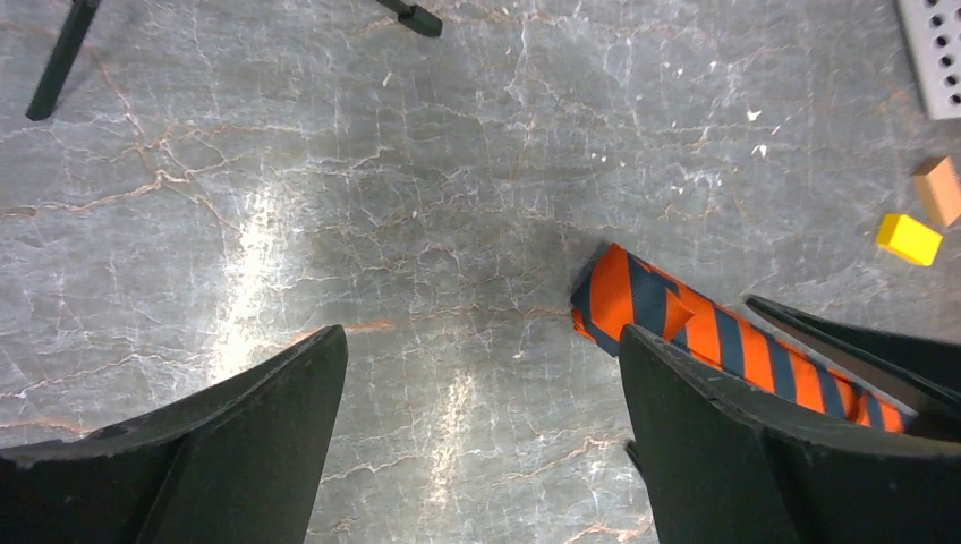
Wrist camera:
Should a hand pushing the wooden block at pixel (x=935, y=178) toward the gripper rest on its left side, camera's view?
no
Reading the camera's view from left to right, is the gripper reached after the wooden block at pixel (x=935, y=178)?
no
